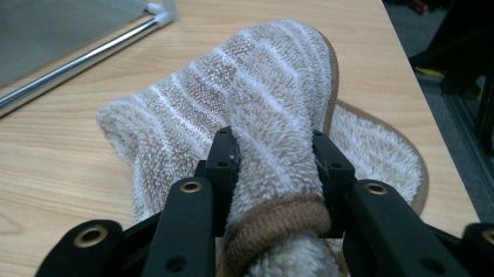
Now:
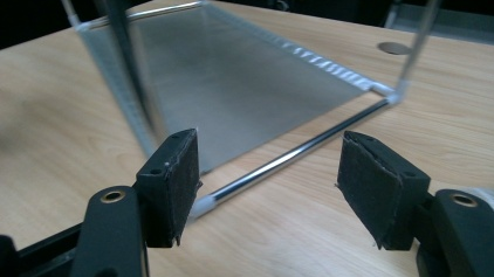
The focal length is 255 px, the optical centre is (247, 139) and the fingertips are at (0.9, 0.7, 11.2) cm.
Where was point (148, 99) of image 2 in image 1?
out of view
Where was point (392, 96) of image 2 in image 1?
[162, 14]
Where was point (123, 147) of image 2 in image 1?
out of view
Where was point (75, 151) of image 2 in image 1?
out of view
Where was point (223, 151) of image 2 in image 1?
out of view
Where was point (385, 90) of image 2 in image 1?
[157, 9]
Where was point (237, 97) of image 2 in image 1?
out of view
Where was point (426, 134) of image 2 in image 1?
[191, 47]
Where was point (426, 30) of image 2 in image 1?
out of view
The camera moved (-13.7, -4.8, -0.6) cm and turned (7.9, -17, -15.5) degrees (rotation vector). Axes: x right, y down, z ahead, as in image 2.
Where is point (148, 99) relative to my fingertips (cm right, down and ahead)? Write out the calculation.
Same point in image 1: out of view, so can't triangulate
Depth by eye ≈ 12.7 cm
Right of the camera = (x - centre x) * depth / focal length = (148 - 247) * 12.7 / 255 = -4.9 cm
Down from the camera = (y - centre y) * depth / focal length = (99 - 139) * 12.7 / 255 = -2.0 cm
From the fingertips = (right, down, depth) - fingertips = (-4.9, -2.0, 12.7) - (0.9, 0.7, 11.2) = (-5.8, -2.7, 1.5) cm
Between the fingers? no
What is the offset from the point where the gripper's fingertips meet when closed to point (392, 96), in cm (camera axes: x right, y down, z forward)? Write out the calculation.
Same point in image 1: (162, 14)
Lens distortion: small
Without the rotation = (162, 14) rotated by (-7.9, 17, 15.5) degrees = (271, 52)
Parallax in x = 271 - 392 = -121 px
Pixels from centre = 271 - 247 = 24 px
Depth = (focal length * move right - pixels from centre * move ahead) / parallax = (255 * (-13.7) - 24 * (-0.6)) / (-121) = (-3493.5 - (-14.4)) / (-121) = -3479.1 / (-121) = 28.8 cm
Right of the camera = (x - centre x) * depth / focal length = (392 - 247) * 28.8 / 255 = 16.4 cm
Down from the camera = (y - centre y) * depth / focal length = (96 - 139) * 28.8 / 255 = -4.9 cm
From the fingertips = (right, down, depth) - fingertips = (16.4, -4.9, 28.8) - (0.9, 0.7, 11.2) = (15.5, -5.6, 17.6) cm
Between the fingers? no
